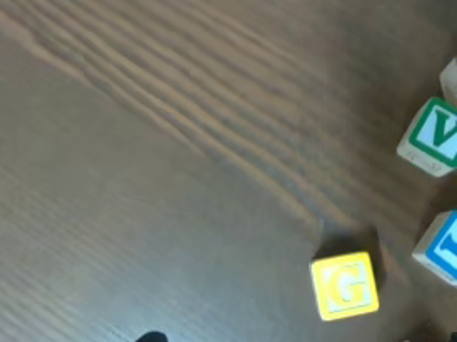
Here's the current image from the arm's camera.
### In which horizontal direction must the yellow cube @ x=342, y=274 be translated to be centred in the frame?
left

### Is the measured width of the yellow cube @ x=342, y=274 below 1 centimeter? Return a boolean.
False

